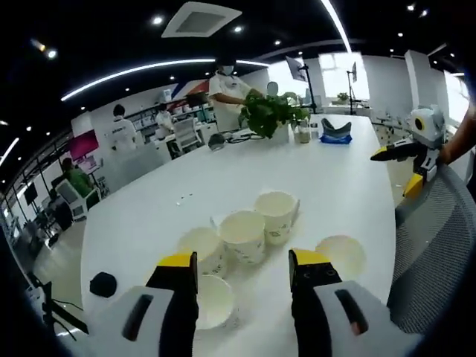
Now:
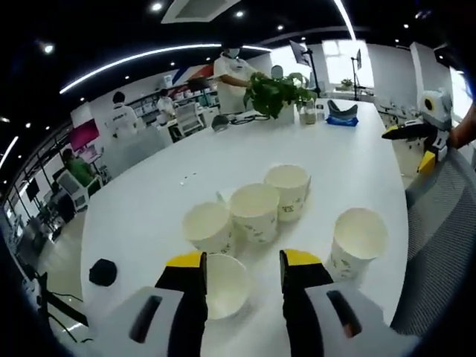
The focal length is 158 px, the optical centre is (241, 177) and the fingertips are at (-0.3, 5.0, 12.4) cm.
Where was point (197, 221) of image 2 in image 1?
[191, 244]
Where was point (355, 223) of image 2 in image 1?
[334, 250]
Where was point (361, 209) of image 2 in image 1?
[343, 236]
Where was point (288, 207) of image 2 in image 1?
[275, 232]
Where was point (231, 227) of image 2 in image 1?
[222, 250]
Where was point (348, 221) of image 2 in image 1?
[328, 248]
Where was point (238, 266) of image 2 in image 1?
[225, 286]
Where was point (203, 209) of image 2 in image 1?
[196, 234]
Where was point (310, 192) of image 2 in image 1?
[299, 215]
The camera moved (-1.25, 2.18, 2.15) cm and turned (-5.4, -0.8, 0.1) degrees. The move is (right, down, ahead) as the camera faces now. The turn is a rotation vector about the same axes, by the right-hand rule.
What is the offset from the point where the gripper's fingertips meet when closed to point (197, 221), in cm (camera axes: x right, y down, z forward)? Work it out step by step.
In image 1: (191, 244)
Lens distortion: small
Corrected for the turn = (191, 244) rotated by (5.4, 0.8, -0.1) degrees = (195, 227)
Disparity in y = 227 - 221 = 6 px, too small to triangulate
Depth by eye ≈ 20.6 cm
Right of the camera ≈ -6.1 cm
Down from the camera ≈ 6.0 cm
From the fingertips = (right, down, depth) - fingertips = (-6.1, 6.0, 20.6) - (-0.3, 5.0, 12.4) = (-5.8, 1.0, 8.2) cm
Between the fingers? no
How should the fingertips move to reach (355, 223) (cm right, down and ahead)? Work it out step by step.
In image 1: (334, 250)
Lens distortion: too large to triangulate
Depth by eye ≈ 14.1 cm
Right of the camera ≈ 13.0 cm
Down from the camera ≈ 5.3 cm
From the fingertips = (right, down, depth) - fingertips = (13.0, 5.3, 14.1) - (-0.3, 5.0, 12.4) = (13.3, 0.3, 1.7) cm
Between the fingers? no
